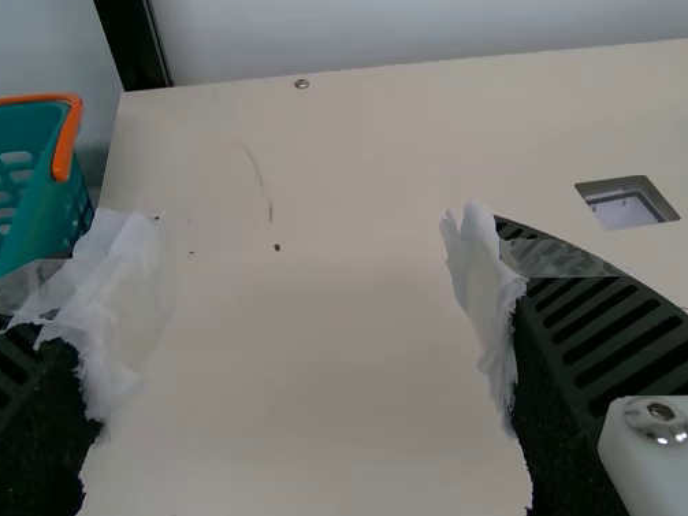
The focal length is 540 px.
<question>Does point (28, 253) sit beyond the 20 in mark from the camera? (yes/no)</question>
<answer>no</answer>
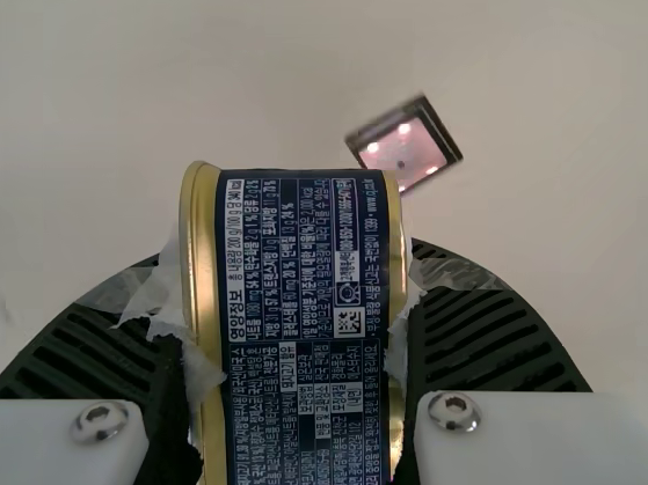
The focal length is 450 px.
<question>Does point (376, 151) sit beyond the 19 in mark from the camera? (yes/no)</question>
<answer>no</answer>
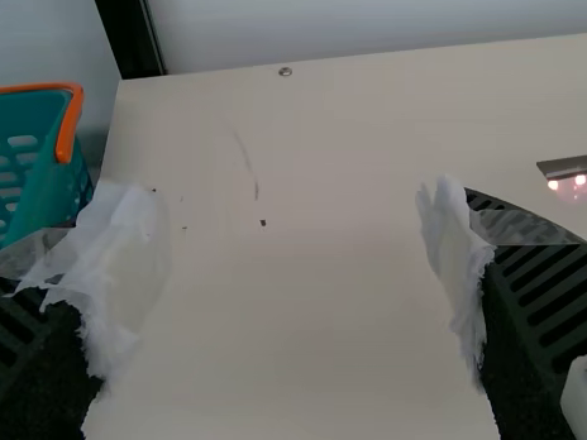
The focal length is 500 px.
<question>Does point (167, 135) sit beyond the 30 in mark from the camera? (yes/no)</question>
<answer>no</answer>
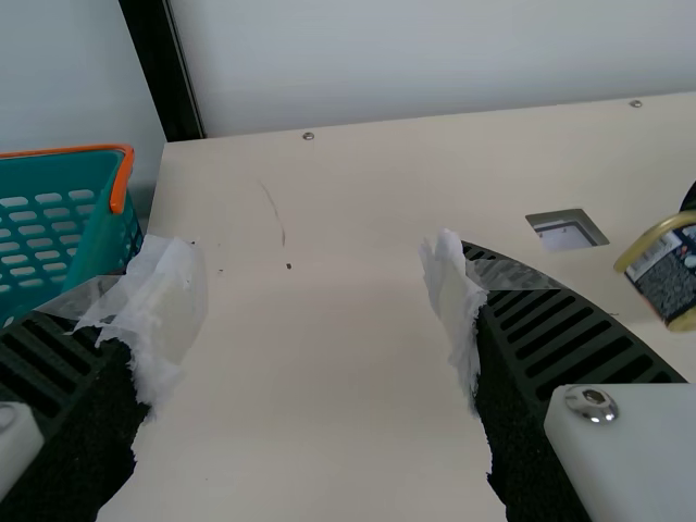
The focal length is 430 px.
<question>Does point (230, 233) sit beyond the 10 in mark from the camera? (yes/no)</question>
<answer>yes</answer>
